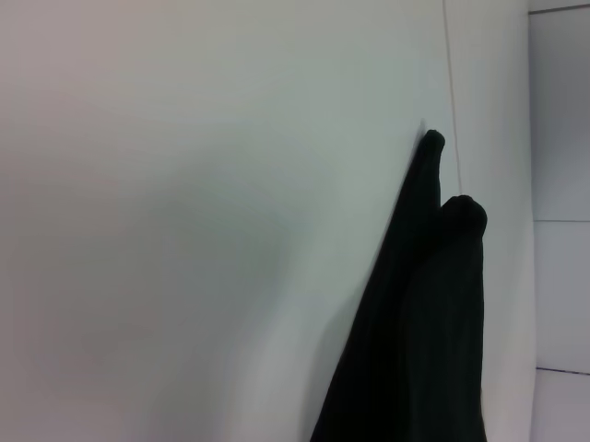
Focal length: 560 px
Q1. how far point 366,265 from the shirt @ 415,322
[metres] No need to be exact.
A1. 0.04 m

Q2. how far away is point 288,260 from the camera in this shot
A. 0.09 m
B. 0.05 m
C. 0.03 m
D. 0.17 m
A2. D. 0.17 m

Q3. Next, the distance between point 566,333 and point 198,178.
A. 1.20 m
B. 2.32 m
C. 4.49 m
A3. A. 1.20 m

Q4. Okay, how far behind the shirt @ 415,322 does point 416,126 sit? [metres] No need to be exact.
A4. 0.05 m

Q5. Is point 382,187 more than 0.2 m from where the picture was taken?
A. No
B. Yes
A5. B. Yes

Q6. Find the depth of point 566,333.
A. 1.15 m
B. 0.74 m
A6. A. 1.15 m

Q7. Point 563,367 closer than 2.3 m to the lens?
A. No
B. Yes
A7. B. Yes

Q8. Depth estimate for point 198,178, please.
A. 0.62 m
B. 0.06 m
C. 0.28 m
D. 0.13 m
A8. D. 0.13 m

